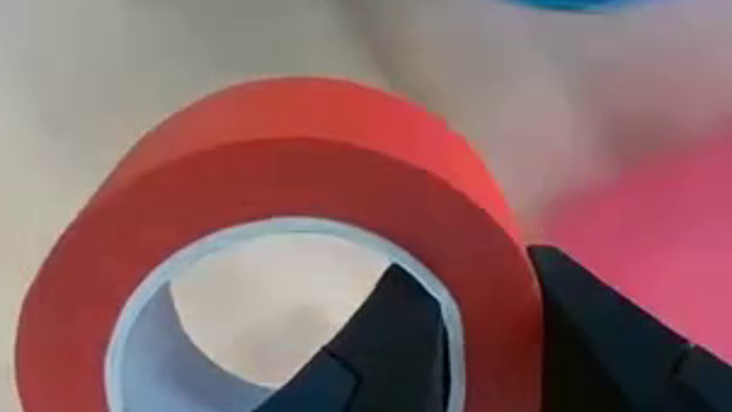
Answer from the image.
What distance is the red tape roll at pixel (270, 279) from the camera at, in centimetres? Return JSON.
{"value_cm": 21.1}

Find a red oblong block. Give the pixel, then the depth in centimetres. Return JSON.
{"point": null, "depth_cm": null}

